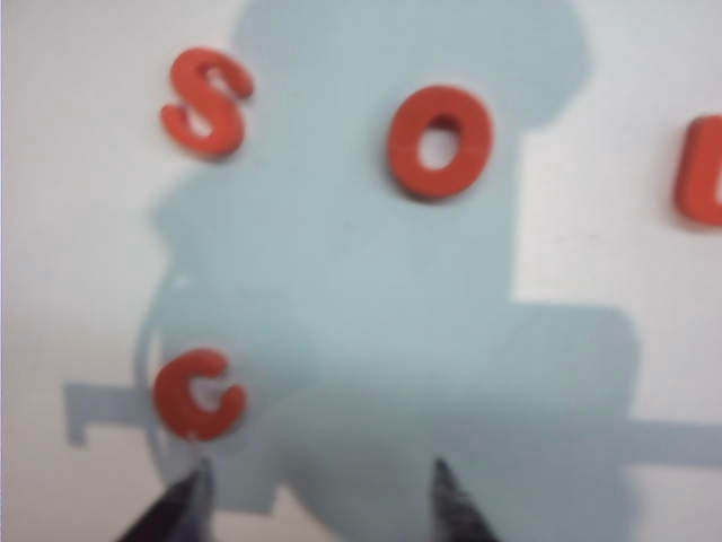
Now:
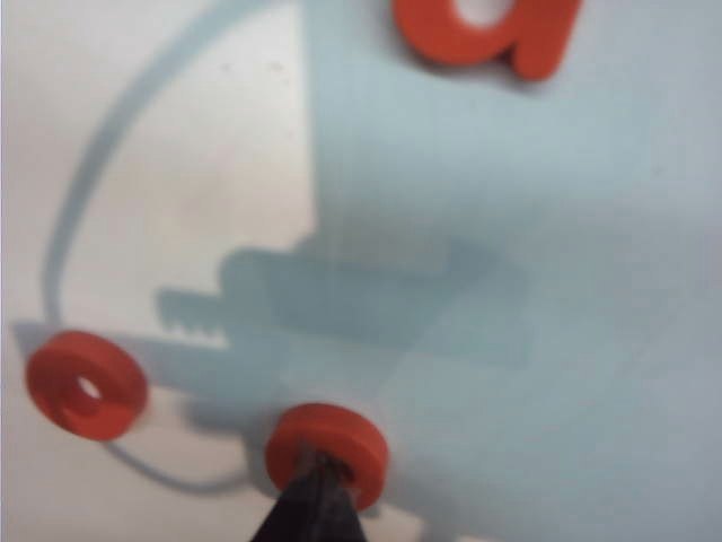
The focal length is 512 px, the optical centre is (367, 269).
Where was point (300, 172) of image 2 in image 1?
[599, 293]
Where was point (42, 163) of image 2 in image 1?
[413, 305]
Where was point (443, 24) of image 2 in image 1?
[704, 202]
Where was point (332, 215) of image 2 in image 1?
[619, 319]
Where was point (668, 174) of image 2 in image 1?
out of view
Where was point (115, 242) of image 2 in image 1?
[456, 355]
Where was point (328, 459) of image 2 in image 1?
on the gripper
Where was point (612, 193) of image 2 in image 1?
out of view
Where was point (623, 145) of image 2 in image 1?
out of view
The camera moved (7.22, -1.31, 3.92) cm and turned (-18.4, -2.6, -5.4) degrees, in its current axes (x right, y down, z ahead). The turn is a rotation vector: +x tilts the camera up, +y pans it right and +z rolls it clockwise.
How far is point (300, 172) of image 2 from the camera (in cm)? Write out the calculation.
In image 1: (599, 293)
Lens distortion: small
Corrected for the turn = (599, 293) rotated by (18.4, 2.6, 5.4) degrees = (640, 148)
Disparity in x = 640 - 300 = 340 px
Pixels from centre = 640 - 367 = 273 px
Depth = (focal length * move right - pixels from centre * move ahead) / disparity = (512 * 7.22 - 273 * 3.92) / 340 = (3696.64 - 1070.16) / 340 = 2626.48 / 340 = 7.7 cm
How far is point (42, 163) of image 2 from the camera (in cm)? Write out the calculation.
In image 1: (413, 305)
Lens distortion: small
Corrected for the turn = (413, 305) rotated by (18.4, 2.6, 5.4) degrees = (443, 143)
Disparity in x = 443 - 42 = 401 px
Pixels from centre = 443 - 367 = 76 px
Depth = (focal length * move right - pixels from centre * move ahead) / disparity = (512 * 7.22 - 76 * 3.92) / 401 = (3696.64 - 297.92) / 401 = 3398.72 / 401 = 8.5 cm
